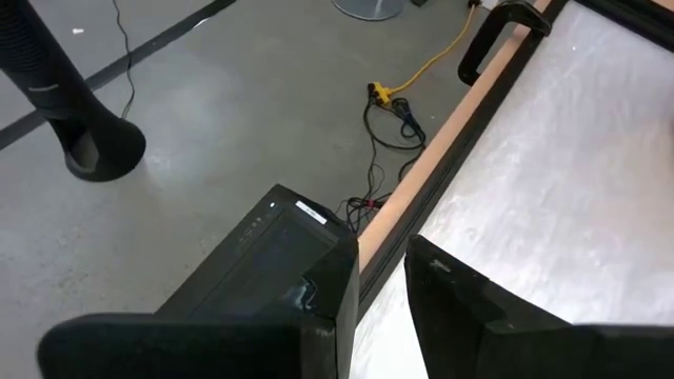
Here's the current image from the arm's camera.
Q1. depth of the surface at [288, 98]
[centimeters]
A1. roughly 143.1 cm

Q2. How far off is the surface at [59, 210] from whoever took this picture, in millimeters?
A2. roughly 1095 mm

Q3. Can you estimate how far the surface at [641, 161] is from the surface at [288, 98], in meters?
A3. roughly 1.236 m

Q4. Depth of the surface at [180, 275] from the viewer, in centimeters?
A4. roughly 106.0 cm

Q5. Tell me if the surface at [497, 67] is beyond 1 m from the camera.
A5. nope

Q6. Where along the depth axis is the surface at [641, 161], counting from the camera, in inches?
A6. roughly 15.6 in

